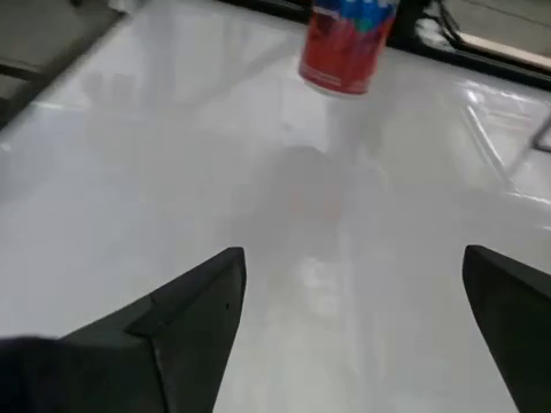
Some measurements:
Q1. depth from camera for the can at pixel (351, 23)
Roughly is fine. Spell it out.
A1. eleven inches

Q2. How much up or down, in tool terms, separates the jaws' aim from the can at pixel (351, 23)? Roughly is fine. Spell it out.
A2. up: three inches

